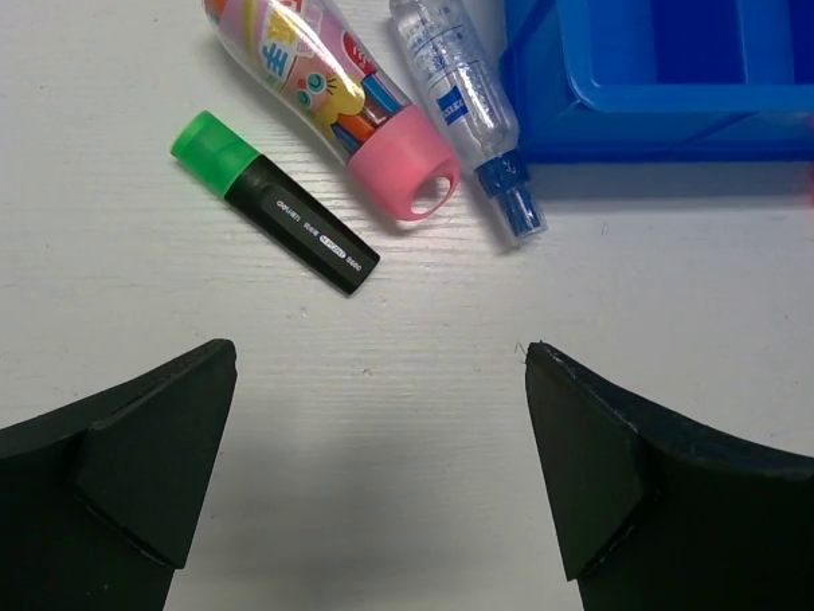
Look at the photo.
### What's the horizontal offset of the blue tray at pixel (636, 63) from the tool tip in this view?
130 millimetres right

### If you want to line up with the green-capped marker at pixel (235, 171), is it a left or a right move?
Left

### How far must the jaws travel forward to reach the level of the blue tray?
187 millimetres

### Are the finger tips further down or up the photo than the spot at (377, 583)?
Up

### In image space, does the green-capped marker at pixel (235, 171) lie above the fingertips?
Yes

